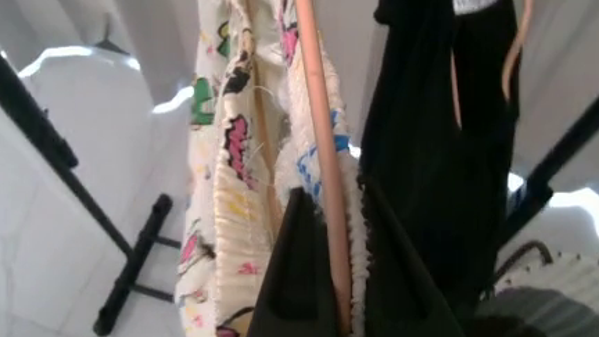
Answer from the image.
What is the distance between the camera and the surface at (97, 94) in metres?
1.52 metres
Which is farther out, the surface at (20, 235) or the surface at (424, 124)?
The surface at (20, 235)
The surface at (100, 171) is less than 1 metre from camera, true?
No
